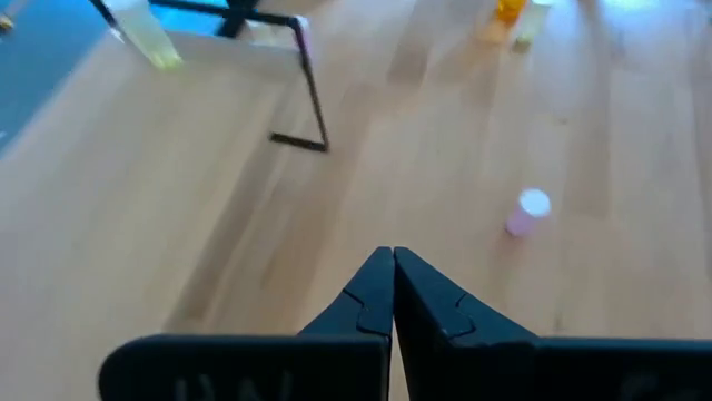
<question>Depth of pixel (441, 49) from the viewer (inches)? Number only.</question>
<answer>20.0</answer>
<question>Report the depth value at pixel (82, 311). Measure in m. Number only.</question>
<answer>0.225</answer>
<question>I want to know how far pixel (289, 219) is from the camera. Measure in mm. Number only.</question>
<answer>405</answer>
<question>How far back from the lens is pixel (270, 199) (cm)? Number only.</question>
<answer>41.7</answer>
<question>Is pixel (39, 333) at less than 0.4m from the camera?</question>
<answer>yes</answer>
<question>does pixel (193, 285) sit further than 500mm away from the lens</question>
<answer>no</answer>
